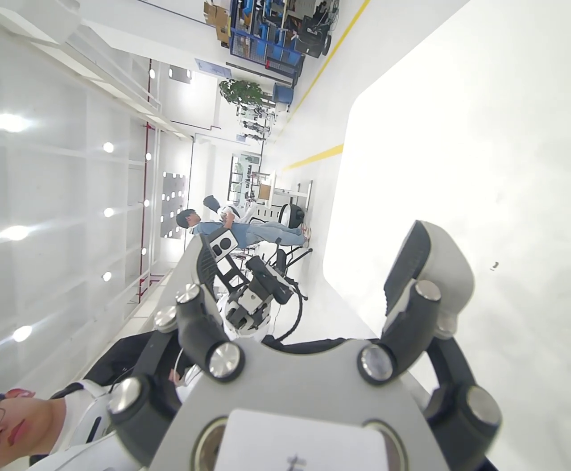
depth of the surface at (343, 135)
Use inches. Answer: Looks like 85.8 inches.
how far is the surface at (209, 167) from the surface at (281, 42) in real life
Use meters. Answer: 4.088 meters or so.
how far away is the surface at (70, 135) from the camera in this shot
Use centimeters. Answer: I'd say 380.8 centimeters.
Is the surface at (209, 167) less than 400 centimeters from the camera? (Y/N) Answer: N.
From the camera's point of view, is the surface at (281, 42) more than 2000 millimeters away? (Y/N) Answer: Y.
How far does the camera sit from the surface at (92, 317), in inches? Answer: 178.2 inches, roughly.
